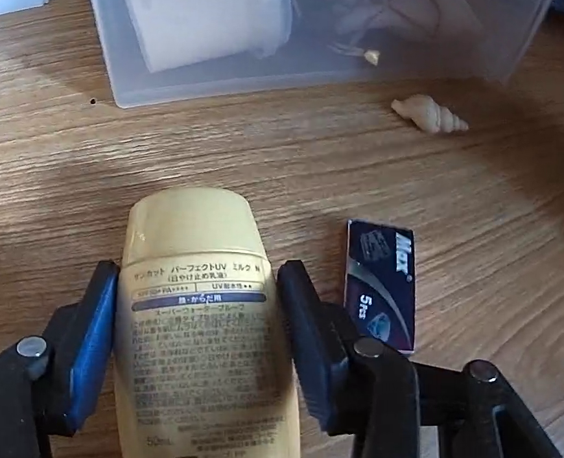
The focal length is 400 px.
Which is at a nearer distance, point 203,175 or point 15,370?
point 15,370

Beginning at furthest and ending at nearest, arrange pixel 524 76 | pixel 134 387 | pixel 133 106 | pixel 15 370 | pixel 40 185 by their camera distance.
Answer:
pixel 524 76, pixel 133 106, pixel 40 185, pixel 134 387, pixel 15 370

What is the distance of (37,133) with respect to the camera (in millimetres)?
147

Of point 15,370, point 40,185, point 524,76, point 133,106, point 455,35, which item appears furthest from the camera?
point 524,76

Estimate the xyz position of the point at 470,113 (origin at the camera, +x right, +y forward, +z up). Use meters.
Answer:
(0.112, 0.206, 0.061)

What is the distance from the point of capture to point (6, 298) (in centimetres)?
11.0

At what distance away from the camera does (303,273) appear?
4.29 inches

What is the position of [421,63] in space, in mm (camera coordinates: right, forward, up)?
(81, 199, 87)

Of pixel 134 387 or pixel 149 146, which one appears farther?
pixel 149 146

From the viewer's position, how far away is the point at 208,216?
0.355 feet

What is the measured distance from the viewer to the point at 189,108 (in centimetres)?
16.9

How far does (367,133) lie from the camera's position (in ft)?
0.594

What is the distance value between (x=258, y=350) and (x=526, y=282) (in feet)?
0.421

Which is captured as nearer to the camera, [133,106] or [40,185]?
[40,185]

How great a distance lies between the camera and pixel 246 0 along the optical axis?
0.133 metres

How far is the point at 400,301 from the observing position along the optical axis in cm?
13.1

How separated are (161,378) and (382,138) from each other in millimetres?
142

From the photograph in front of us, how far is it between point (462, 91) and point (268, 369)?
0.663 feet

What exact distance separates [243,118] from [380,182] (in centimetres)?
6.6

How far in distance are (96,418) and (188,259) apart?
58mm

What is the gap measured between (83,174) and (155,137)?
0.112 ft

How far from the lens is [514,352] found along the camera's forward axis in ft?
0.444

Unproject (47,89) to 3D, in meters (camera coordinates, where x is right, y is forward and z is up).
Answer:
(-0.113, 0.161, 0.066)
